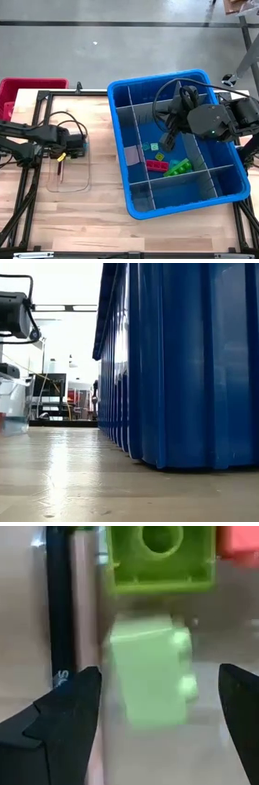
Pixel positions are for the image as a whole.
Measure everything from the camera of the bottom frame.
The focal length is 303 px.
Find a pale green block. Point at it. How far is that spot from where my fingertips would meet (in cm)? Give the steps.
Where the fingertips would meet: pixel (162, 679), depth ≈ 11.0 cm
Pale green block: pixel (151, 680), depth ≈ 10.4 cm
Ahead = object depth − fingertip depth = 10.4 − 11.0 = -0.6 cm
Right of the fingertips ≈ -0.4 cm
Down from the fingertips ≈ -0.1 cm
Total distance = √(ahead² + right² + down²) = √((-0.6)² + (-0.4)² + (-0.1)²) = 0.7 cm
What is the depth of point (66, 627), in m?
0.121
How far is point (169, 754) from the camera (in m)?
0.143
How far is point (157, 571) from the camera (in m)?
0.091
